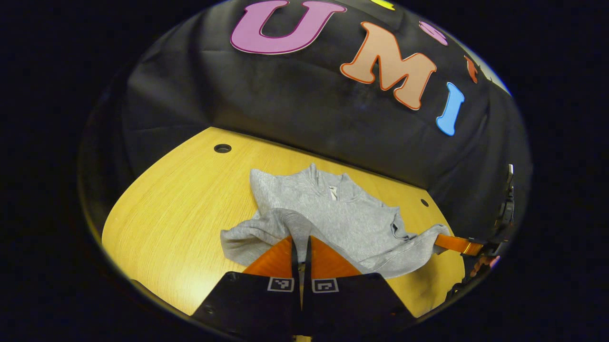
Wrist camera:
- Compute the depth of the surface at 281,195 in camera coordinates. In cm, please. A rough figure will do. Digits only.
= 29
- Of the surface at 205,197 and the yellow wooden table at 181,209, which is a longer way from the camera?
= surface at 205,197
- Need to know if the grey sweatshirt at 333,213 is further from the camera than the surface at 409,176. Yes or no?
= No
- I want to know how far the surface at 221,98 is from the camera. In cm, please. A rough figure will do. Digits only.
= 38
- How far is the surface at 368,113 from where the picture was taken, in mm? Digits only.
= 403
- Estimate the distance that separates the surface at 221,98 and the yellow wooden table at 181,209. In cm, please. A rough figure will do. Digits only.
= 40
